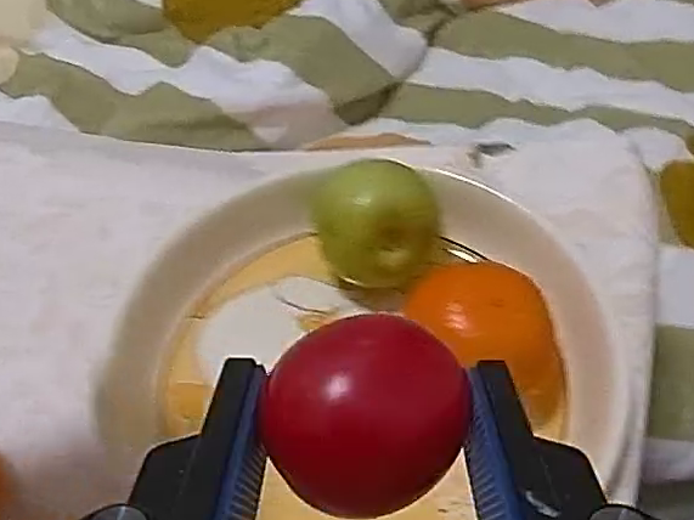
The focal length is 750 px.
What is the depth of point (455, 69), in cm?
73.9
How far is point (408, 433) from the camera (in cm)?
10.2
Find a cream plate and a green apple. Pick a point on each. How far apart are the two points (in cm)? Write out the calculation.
Cream plate: at (152, 351), depth ≈ 29.1 cm
Green apple: at (374, 214), depth ≈ 29.3 cm
Offset across the image ≈ 10.6 cm
Depth offset = 29.3 − 29.1 = 0.2 cm
Total distance = √(offset across the image² + depth offset²) = √(10.6² + 0.2²) = 10.6 cm
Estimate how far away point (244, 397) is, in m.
0.106
